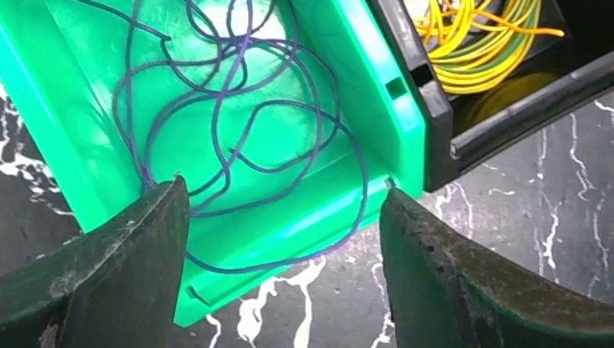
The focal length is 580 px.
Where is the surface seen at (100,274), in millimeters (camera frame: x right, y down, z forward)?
(-31, 15, 87)

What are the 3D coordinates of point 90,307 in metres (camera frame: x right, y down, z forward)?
(-0.030, 0.018, 0.080)

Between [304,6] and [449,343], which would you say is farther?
[304,6]

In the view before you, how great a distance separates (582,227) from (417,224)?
22.9 cm

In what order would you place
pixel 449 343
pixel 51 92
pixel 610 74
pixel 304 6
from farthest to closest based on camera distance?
pixel 610 74, pixel 304 6, pixel 51 92, pixel 449 343

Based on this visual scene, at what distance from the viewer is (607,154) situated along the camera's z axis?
0.995 ft

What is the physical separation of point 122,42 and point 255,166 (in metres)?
0.083

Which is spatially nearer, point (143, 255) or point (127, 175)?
point (143, 255)

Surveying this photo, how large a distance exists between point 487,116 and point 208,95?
123mm

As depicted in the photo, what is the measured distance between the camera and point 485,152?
25.5 cm

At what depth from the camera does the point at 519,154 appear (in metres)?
0.296

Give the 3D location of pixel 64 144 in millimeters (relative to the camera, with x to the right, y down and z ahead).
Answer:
(-80, -10, 187)

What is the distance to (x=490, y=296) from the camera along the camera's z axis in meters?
0.079

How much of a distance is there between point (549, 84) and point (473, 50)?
0.039 metres

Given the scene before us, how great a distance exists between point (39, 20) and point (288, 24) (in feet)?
0.347

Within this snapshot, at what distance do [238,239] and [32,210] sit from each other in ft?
0.334

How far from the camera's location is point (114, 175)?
0.740 feet

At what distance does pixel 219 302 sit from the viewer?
0.742 feet

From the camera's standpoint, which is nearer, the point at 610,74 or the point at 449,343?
the point at 449,343

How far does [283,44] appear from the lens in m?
0.261

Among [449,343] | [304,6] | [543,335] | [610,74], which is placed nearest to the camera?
[543,335]

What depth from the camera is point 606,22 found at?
25.6 cm

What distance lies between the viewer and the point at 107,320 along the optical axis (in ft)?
0.288
